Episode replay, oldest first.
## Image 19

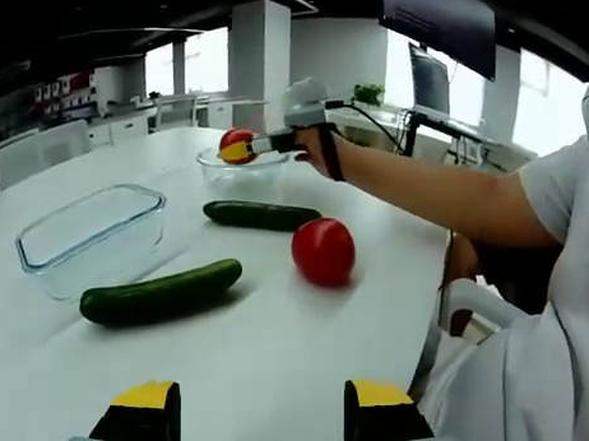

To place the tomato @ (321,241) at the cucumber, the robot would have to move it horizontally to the left in the image.
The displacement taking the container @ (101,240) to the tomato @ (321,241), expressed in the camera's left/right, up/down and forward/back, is 22.0 cm right, 0.2 cm down and 0.9 cm forward.
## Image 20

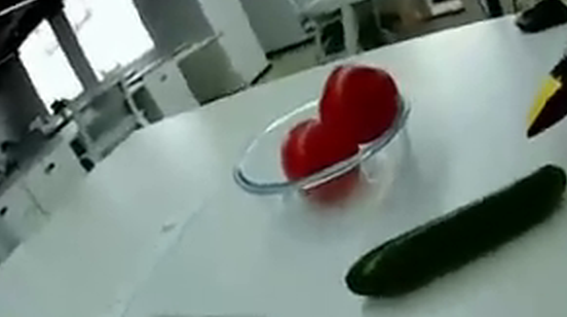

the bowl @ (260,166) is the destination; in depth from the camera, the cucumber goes farther
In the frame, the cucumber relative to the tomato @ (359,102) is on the right.
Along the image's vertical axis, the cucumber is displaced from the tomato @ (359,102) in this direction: down.
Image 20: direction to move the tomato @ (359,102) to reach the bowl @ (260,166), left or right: left
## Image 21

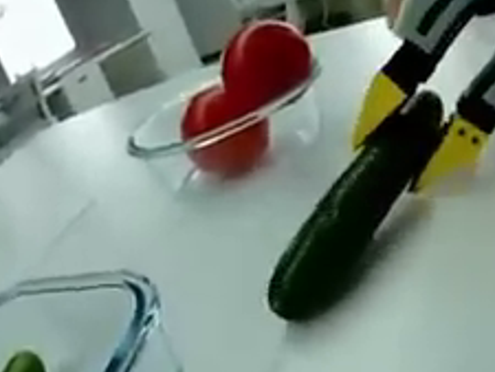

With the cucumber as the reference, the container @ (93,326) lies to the left in the picture.
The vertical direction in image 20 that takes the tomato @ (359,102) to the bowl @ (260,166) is down.
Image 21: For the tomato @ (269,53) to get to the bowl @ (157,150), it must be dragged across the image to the left.
